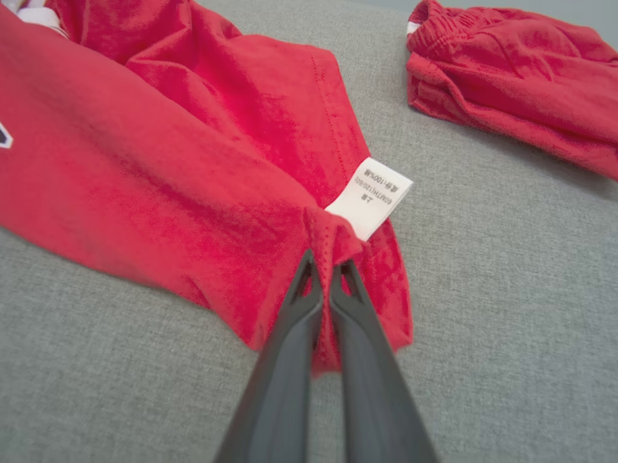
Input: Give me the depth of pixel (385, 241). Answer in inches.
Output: 5.4
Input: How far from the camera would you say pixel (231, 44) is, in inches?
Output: 7.1
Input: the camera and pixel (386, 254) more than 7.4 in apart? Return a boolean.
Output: false
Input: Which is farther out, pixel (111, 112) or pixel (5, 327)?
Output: pixel (111, 112)
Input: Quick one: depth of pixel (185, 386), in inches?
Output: 4.5
